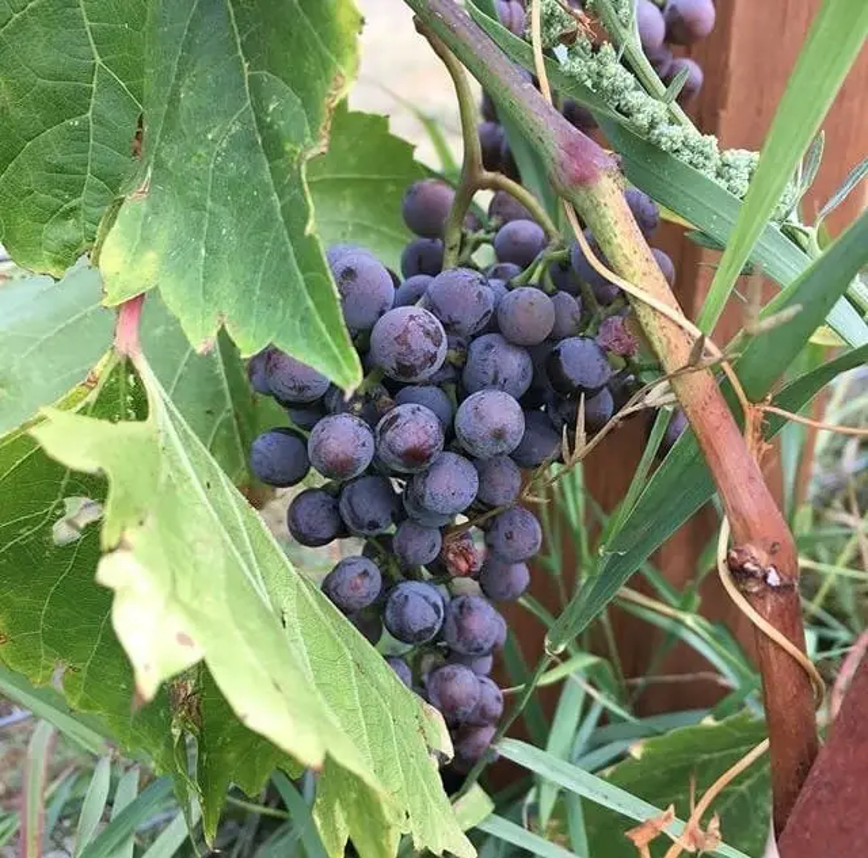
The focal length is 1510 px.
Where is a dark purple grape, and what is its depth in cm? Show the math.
Position in the image: (362, 289)
Endpoints: (354, 254), (369, 330)
Span in pixels = √((369 − 354)² + (330 − 254)²) = 77 px
Actual span ≈ 1.4 cm
Distance = focal length × actual span ÷ span in pixels = 1510 × 1.4 ÷ 77 = 27.5 cm
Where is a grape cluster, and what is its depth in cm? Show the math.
Position in the image: (448, 435)
Endpoints: (456, 769), (501, 195)
Span in pixels = √((501 − 456)² + (769 − 195)²) = 576 px
Actual span ≈ 10.7 cm
Distance = focal length × actual span ÷ span in pixels = 1510 × 10.7 ÷ 576 = 28.1 cm
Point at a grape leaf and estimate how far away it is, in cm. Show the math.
Position in the image: (252, 624)
Endpoints: (65, 412), (452, 851)
Span in pixels = √((452 − 65)² + (851 − 412)²) = 585 px
Actual span ≈ 8.6 cm
Distance = focal length × actual span ÷ span in pixels = 1510 × 8.6 ÷ 585 = 22.2 cm
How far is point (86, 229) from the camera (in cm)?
29.0
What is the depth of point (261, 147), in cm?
24.4
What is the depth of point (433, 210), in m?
0.318
